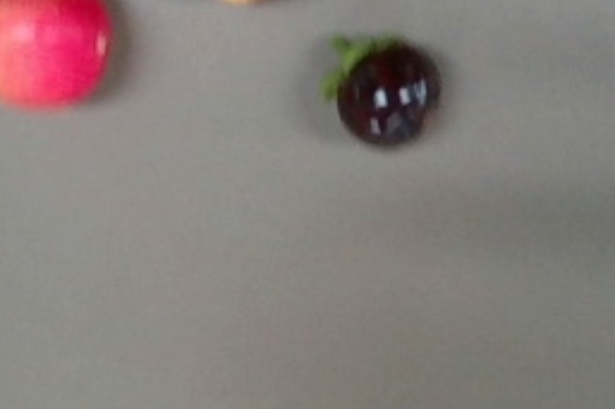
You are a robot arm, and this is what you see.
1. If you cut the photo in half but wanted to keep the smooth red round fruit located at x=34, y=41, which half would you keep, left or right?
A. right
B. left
B
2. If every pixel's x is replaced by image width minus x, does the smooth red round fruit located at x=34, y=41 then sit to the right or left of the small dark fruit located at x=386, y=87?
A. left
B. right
B
